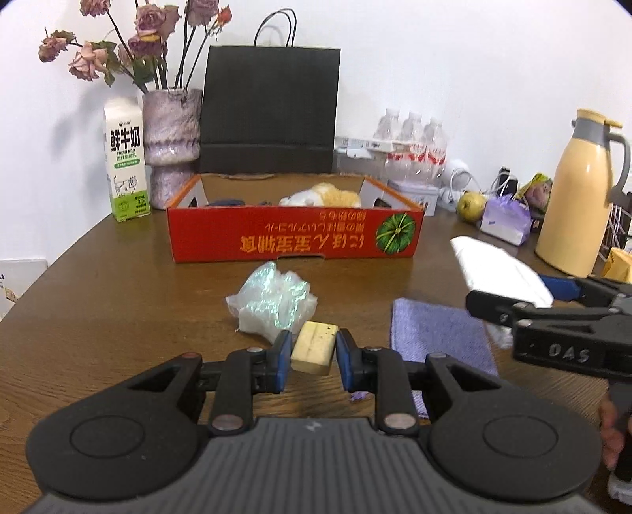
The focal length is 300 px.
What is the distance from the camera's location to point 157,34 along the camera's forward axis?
0.311 meters

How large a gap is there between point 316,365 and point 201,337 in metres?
0.142

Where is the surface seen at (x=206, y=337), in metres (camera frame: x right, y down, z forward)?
(-0.090, 0.062, 0.231)

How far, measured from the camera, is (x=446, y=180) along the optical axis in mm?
666

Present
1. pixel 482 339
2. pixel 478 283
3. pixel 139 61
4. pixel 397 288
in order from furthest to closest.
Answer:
1. pixel 139 61
2. pixel 397 288
3. pixel 482 339
4. pixel 478 283

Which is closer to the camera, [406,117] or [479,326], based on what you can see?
[479,326]

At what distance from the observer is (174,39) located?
0.457m

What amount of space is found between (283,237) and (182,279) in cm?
12.9

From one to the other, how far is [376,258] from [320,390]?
0.232m

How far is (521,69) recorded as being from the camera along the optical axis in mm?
585

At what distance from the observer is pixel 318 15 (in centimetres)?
49.0

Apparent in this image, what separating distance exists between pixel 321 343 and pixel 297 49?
0.530m

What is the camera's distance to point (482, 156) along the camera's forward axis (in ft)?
2.319

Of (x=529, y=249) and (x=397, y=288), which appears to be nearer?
(x=397, y=288)

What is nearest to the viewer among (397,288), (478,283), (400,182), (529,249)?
(478,283)

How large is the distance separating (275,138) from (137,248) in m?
0.312

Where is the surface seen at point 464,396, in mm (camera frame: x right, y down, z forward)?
(40, 35, 65)

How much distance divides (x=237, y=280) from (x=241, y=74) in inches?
15.40

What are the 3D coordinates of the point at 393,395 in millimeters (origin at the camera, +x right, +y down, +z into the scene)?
(21, 35, 72)

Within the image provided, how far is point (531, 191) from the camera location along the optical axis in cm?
69.2

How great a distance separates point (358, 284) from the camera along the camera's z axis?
32.7 centimetres

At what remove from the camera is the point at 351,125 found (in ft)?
2.064
